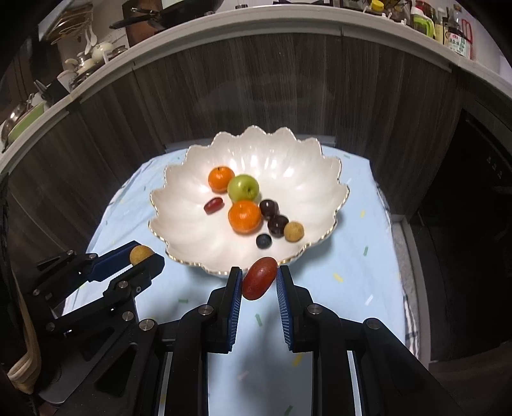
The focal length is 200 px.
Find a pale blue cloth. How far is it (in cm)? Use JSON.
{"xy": [260, 379], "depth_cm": 16.7}
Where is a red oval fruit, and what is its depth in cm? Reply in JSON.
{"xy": [262, 273], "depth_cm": 11.8}
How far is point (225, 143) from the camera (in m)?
0.362
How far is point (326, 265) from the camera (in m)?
0.244
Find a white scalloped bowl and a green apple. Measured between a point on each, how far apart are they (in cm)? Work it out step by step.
White scalloped bowl: pixel (292, 172), depth ≈ 33.9 cm
Green apple: pixel (242, 188), depth ≈ 28.9 cm
Difference across the image ≈ 9.1 cm
Depth difference = 33.9 − 28.9 = 5.0 cm
Total distance = √(difference across the image² + depth difference²) = √(9.1² + 5.0²) = 10.4 cm
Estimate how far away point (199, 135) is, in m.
0.588
